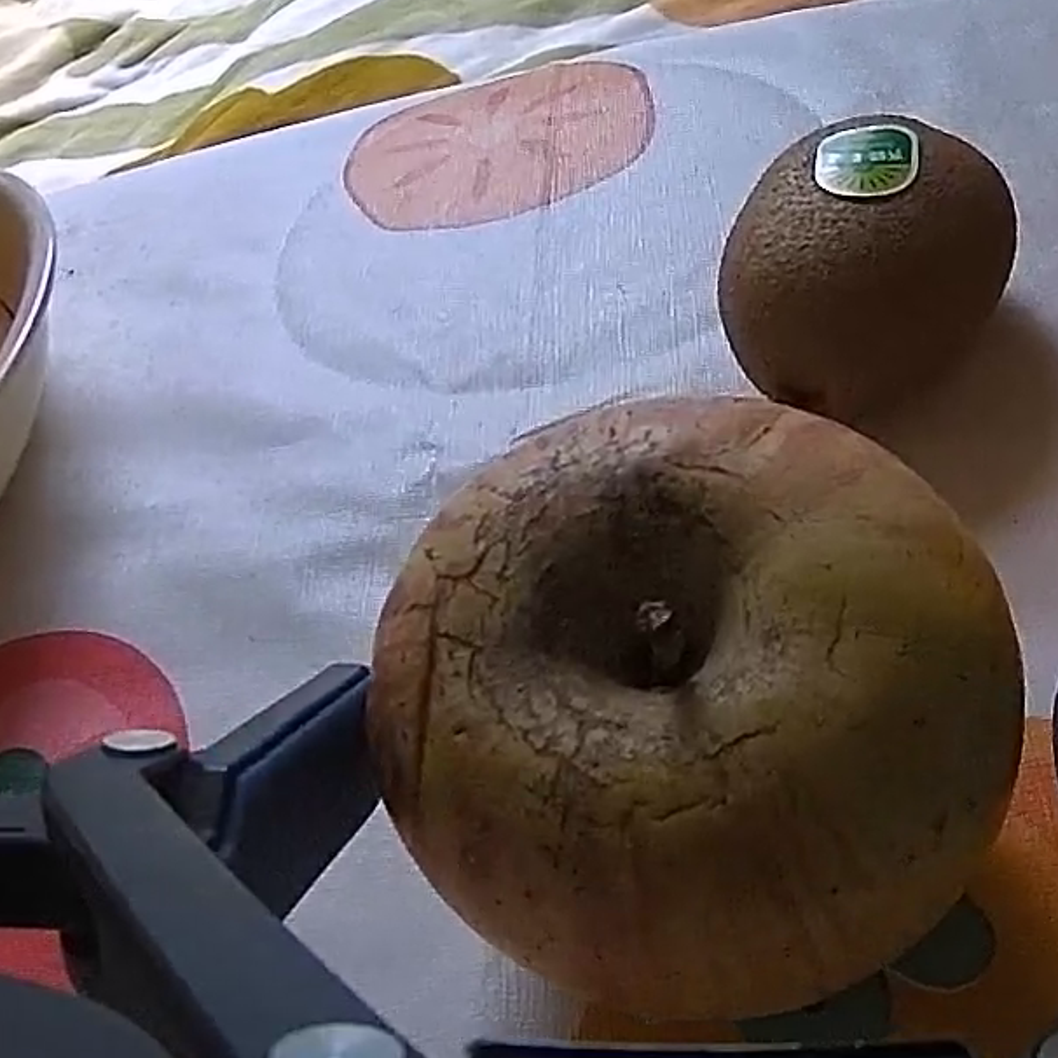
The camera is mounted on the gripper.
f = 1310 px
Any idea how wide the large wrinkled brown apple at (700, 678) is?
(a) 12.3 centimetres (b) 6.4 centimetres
(b) 6.4 centimetres
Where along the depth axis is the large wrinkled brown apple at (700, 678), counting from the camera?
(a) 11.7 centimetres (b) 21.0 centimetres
(a) 11.7 centimetres
